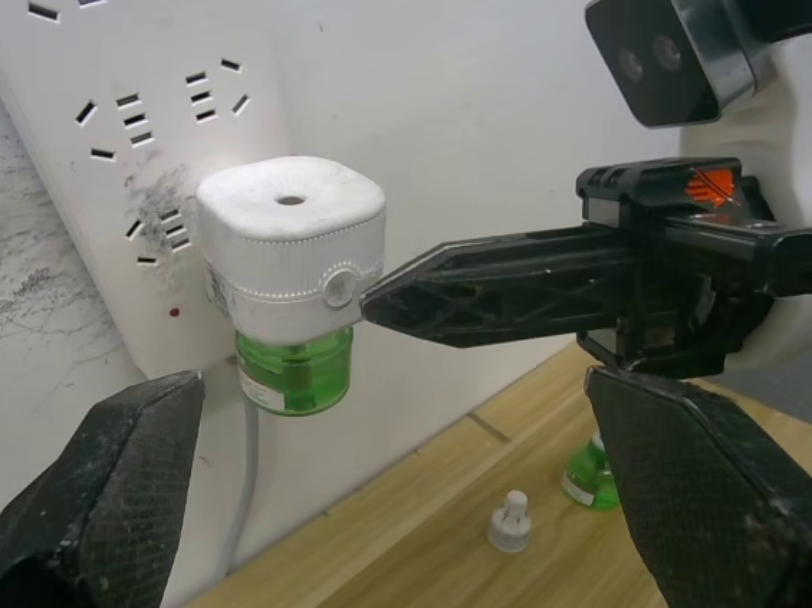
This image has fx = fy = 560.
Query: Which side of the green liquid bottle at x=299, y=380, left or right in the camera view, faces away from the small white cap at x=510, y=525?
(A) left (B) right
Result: A
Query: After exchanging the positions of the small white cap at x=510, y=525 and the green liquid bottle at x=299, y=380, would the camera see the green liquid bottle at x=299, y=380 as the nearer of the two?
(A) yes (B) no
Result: B
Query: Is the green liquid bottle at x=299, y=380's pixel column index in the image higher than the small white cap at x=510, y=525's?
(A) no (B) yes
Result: A
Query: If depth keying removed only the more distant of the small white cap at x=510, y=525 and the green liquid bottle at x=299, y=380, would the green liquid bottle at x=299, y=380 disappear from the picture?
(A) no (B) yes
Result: A
